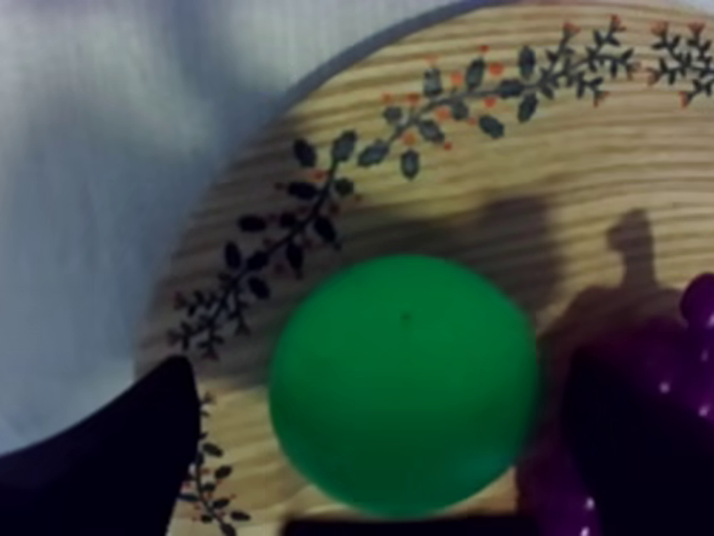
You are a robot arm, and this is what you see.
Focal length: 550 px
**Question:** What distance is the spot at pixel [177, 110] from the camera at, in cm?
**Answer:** About 15.4 centimetres.

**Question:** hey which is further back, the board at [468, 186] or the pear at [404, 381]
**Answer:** The board.

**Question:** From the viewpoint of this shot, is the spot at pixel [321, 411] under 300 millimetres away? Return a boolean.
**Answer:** True

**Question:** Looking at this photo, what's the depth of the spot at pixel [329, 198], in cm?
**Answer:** About 15.2 centimetres.

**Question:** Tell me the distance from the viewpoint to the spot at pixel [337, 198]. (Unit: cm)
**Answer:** About 15.2 centimetres.

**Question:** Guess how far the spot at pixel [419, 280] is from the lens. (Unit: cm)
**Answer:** About 13.1 centimetres.

